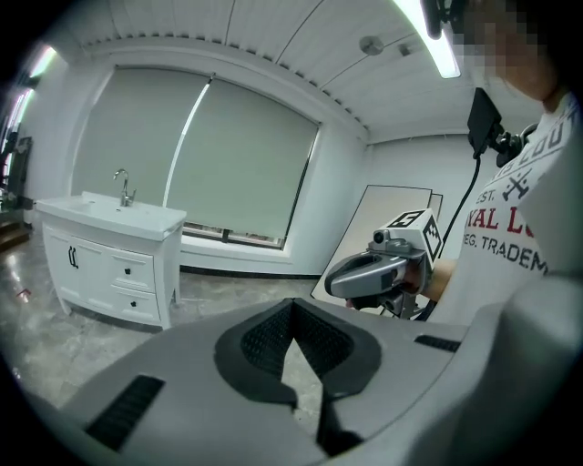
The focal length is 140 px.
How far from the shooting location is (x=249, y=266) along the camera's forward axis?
1849mm

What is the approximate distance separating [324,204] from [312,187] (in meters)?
0.351

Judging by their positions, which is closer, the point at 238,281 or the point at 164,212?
the point at 164,212

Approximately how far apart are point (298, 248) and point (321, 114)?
2181mm

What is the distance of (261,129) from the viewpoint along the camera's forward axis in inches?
63.50

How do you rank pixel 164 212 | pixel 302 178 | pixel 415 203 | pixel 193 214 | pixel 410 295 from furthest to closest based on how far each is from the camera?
pixel 302 178 > pixel 193 214 > pixel 415 203 > pixel 164 212 > pixel 410 295

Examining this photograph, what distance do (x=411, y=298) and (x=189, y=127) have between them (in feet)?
7.511

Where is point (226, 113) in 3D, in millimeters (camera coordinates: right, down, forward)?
(-865, -1570, 1357)

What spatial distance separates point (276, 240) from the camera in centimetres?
238.9

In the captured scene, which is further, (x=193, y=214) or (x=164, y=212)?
(x=193, y=214)

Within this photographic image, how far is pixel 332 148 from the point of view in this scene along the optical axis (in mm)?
1964

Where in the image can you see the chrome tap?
(126, 199)

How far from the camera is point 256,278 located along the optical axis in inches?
75.53

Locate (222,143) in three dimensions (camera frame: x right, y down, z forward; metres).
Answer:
(-0.889, -1.146, 1.461)

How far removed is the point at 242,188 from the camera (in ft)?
5.652

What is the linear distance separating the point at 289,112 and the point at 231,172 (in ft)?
4.189

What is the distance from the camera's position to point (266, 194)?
6.183ft

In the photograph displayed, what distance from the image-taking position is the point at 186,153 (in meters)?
1.300
